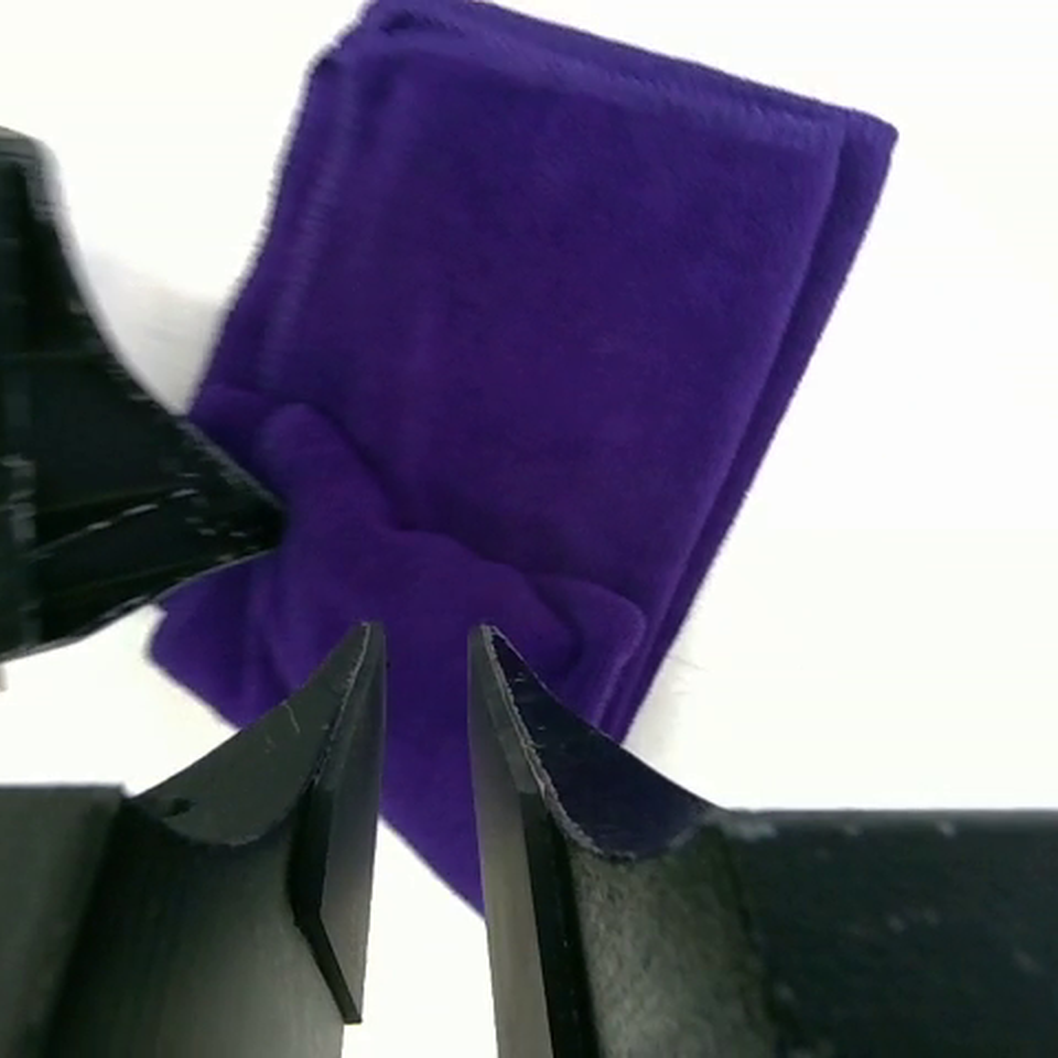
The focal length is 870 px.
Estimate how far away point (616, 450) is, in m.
0.235
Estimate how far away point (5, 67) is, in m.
0.266
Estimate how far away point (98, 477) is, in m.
0.186
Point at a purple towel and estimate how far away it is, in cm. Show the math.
Position in the image: (569, 331)
Opposite edges: (228, 322), (725, 535)
Size in pixels = √((725 - 228)² + (535 - 322)²) = 541 px
Physical size ≈ 15.5 cm
Distance from the camera = focal length · physical size / size in pixels = 870 · 15.5 / 541 = 24.9 cm
